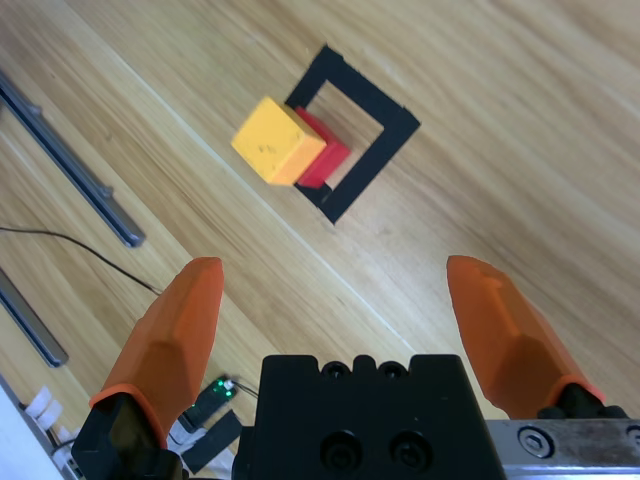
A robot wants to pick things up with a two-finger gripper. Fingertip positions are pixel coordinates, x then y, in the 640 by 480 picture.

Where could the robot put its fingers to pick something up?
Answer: [[250, 109], [333, 182]]

